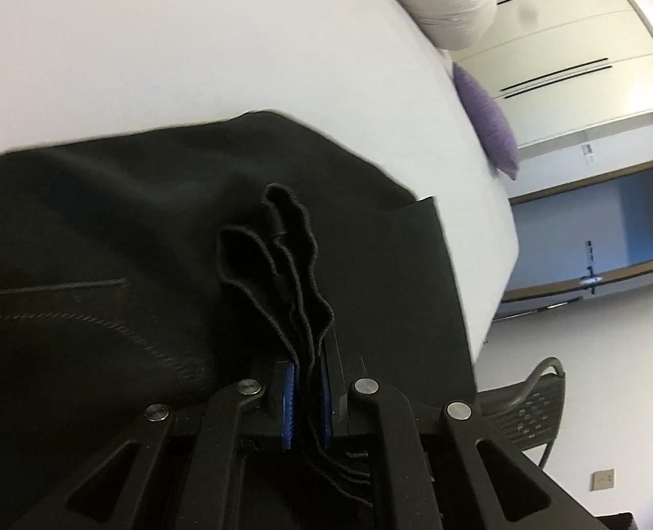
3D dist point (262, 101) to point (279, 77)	0.043 m
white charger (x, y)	white charger not visible
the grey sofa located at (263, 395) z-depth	no grey sofa visible
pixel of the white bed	(169, 59)
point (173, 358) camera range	0.106 m
